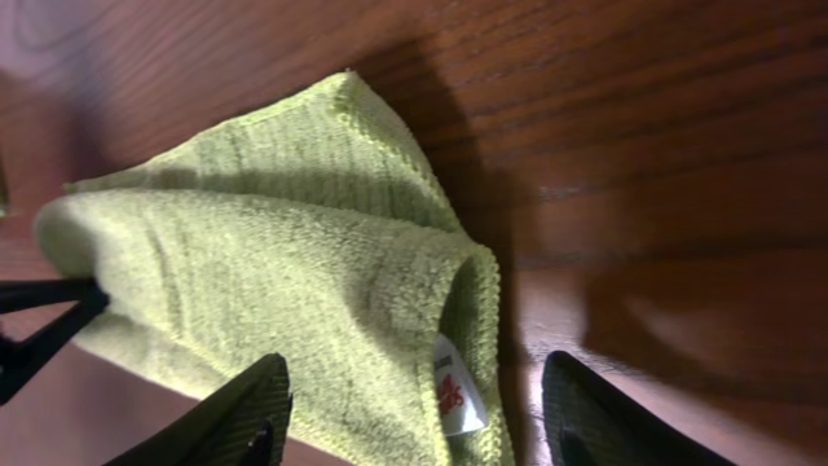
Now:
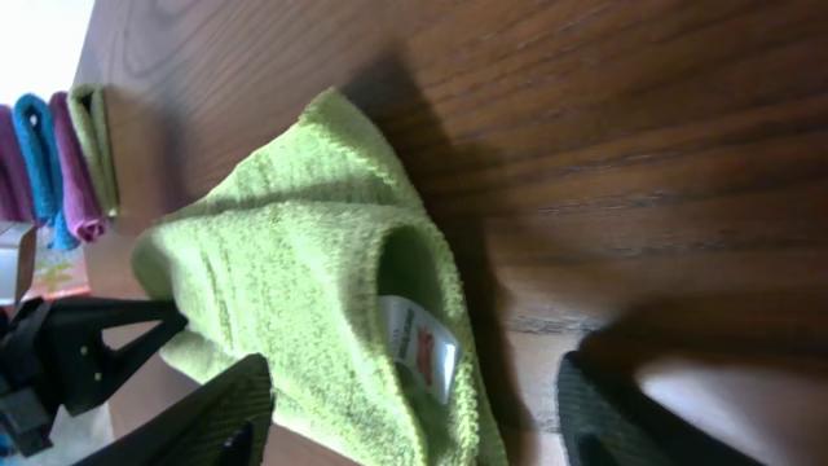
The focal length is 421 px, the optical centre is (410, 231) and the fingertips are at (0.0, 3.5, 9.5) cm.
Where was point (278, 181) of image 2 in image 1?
[255, 158]
